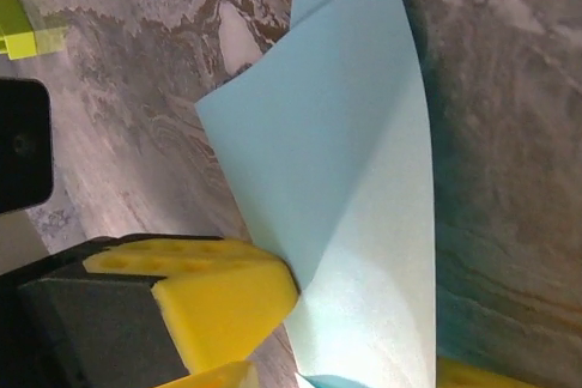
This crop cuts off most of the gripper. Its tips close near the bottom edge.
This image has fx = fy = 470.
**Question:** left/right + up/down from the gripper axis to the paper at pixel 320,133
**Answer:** 0.3 cm to the left, then 4.2 cm up

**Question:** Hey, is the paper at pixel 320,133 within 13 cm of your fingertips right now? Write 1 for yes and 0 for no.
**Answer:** 1

